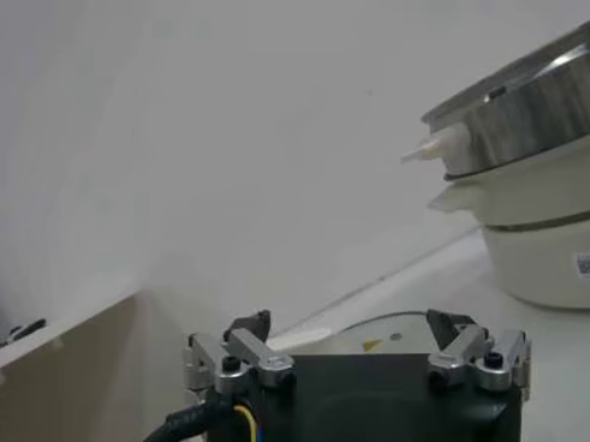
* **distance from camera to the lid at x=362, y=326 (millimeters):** 564
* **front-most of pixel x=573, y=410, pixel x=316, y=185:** pixel x=573, y=410
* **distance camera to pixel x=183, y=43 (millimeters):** 718
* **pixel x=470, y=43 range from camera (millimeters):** 714
